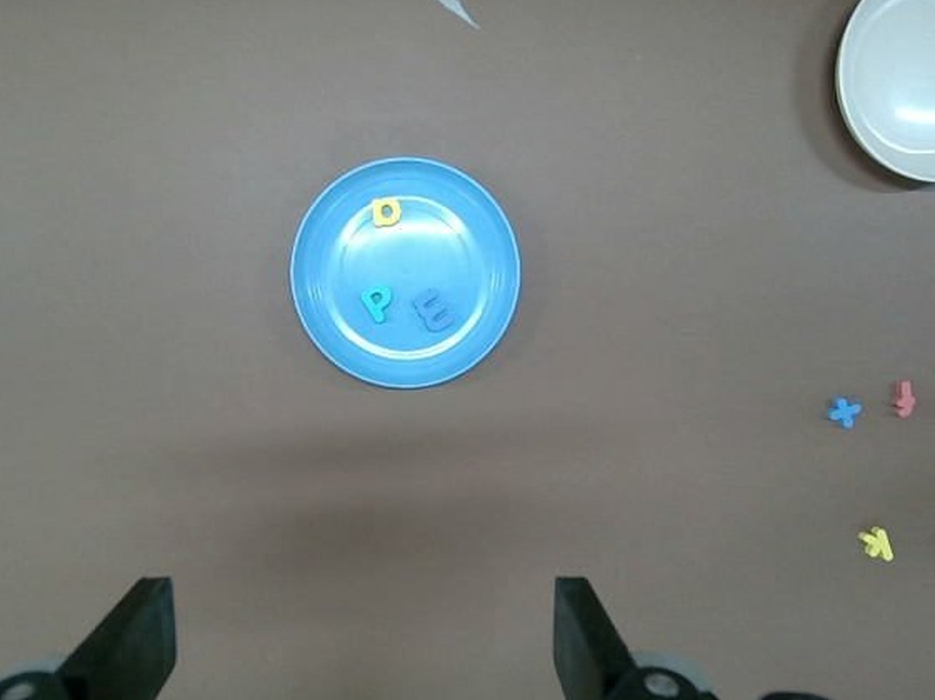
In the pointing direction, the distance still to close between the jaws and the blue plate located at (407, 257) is 41.6 centimeters.
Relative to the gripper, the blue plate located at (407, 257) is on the right.
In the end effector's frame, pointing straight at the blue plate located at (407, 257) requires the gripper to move up.
